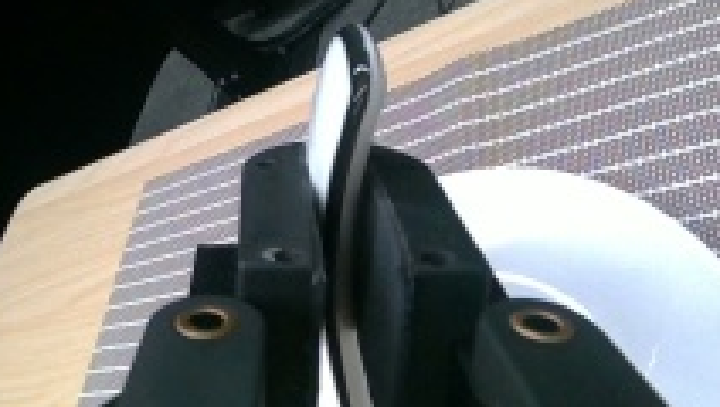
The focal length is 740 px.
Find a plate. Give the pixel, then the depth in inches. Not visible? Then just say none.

(640, 286), 9.4 inches

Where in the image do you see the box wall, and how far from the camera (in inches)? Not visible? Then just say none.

none

